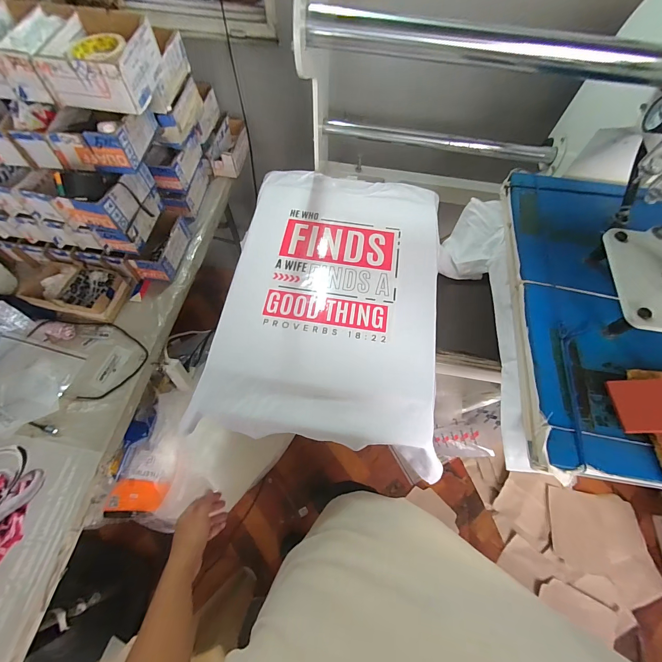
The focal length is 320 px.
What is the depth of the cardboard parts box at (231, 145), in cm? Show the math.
Endpoints: (239, 118), (219, 177)
Actual span ~ 18.5 cm
Span in the image = sqrt((239 - 219)**2 + (177 - 118)**2) = 62 px
Distance = focal length * actual span / span in the image = 320 * 18.5 / 62 = 95.5 cm
